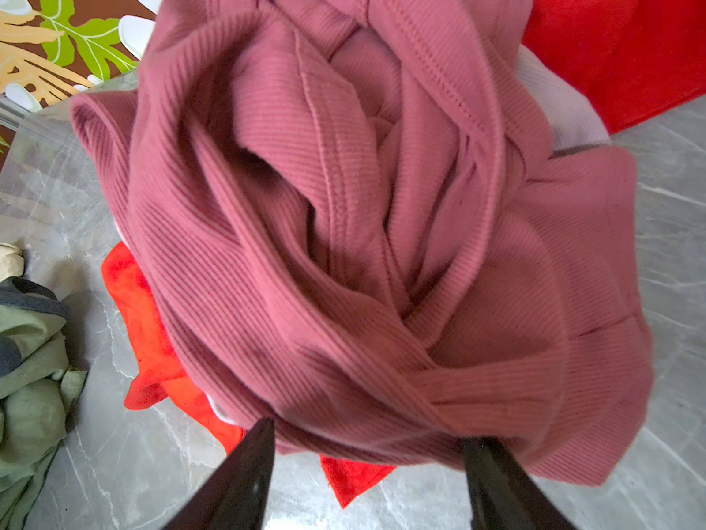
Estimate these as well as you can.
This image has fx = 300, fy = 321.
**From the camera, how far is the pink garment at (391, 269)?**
3.9 inches

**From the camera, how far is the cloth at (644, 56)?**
7.3 inches

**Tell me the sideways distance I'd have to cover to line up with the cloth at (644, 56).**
7.0 inches to the right

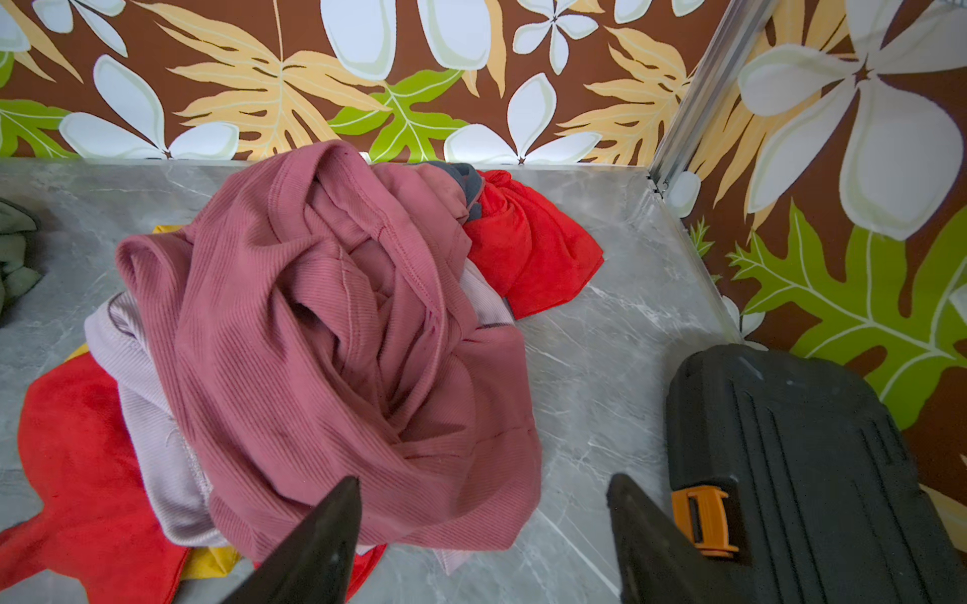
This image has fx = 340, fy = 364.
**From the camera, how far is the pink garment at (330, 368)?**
6.1 inches

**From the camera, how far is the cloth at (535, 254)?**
14.7 inches

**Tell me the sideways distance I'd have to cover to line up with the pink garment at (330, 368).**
2.7 inches to the left

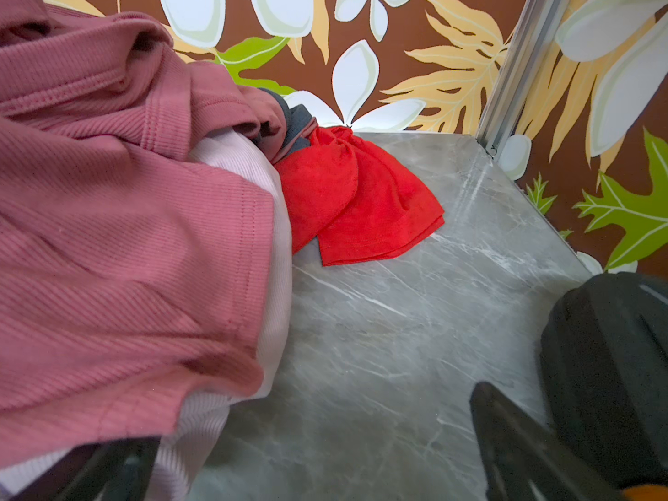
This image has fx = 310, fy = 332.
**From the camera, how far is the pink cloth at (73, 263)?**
3.7 inches

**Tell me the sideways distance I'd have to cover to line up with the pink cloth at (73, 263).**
2.9 inches to the left

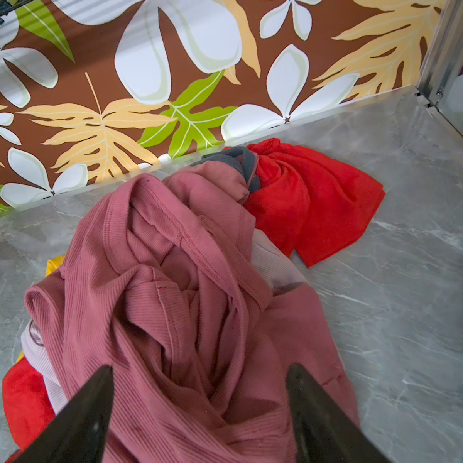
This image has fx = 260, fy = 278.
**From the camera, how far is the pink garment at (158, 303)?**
6.7 inches

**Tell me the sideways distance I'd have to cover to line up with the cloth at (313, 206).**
5.8 inches to the right

